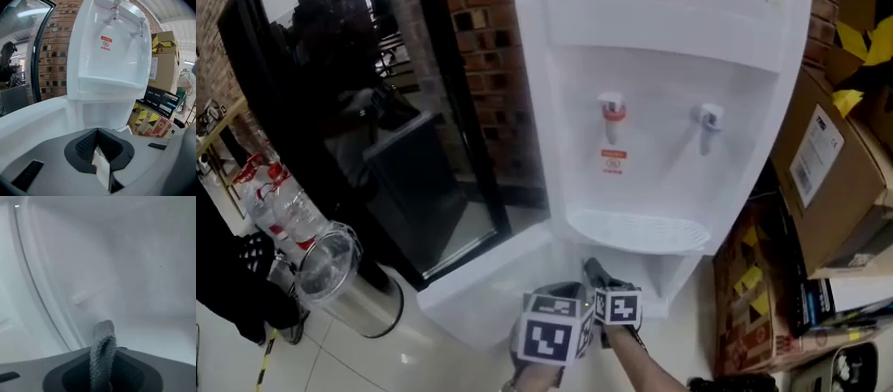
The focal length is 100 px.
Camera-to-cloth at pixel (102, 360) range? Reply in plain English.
Looks like 82 mm.
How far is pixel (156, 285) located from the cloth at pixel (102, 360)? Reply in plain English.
That's roughly 169 mm.
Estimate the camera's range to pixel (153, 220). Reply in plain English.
Approximately 132 mm.
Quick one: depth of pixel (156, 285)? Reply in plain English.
That's 174 mm.
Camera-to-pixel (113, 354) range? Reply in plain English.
I'd estimate 80 mm.
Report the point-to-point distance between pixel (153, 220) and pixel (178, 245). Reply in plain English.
roughly 63 mm
